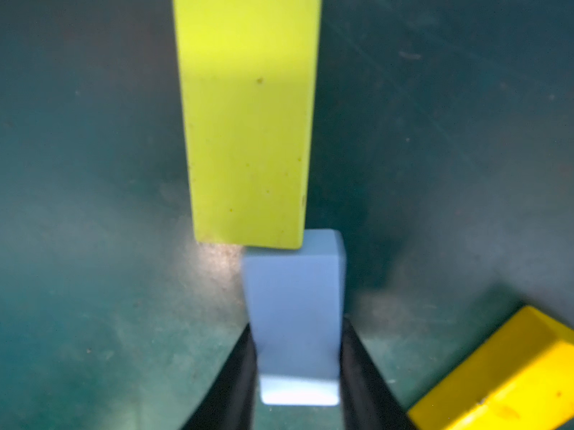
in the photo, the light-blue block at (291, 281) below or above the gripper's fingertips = above
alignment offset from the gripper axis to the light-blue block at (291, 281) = left by 0.00 meters; up by 0.04 meters
